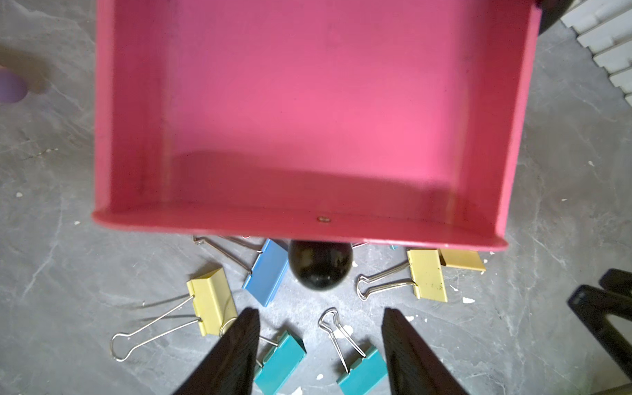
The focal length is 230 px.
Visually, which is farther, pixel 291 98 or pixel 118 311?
pixel 118 311

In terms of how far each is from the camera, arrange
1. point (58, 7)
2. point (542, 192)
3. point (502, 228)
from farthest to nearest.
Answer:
point (542, 192), point (58, 7), point (502, 228)

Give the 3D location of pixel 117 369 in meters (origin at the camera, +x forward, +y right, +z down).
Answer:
(0.214, -0.180, 0.146)

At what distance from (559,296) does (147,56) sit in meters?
0.470

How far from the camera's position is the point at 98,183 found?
8.2cm

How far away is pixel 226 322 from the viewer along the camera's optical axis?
212 millimetres

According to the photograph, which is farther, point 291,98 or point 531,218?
point 531,218

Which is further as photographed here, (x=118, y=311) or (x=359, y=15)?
(x=118, y=311)

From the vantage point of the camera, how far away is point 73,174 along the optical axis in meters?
0.209

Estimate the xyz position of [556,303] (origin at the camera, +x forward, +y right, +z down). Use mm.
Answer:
(299, 310, 127)

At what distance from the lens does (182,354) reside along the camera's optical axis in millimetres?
223

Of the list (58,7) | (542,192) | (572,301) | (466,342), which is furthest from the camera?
(542,192)

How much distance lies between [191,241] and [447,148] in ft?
0.744

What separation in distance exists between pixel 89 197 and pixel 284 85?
0.728 feet

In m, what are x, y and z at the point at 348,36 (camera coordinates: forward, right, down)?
(0.115, 0.016, -0.077)

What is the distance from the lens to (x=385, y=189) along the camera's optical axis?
121 mm

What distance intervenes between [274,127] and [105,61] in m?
0.064

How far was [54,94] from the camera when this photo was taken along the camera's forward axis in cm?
20.7

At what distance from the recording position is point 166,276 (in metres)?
0.221

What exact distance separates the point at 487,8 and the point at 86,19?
0.326 metres

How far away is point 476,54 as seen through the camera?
117 mm

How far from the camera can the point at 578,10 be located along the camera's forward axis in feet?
0.974

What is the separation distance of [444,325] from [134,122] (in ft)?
1.087
